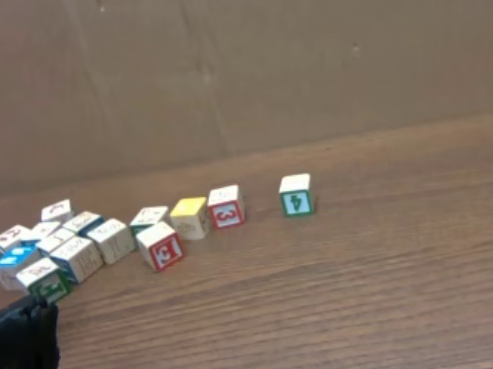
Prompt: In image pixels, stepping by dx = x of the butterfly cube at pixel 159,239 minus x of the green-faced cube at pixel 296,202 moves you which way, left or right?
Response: left

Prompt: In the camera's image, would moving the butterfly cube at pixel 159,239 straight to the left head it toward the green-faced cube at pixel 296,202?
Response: no

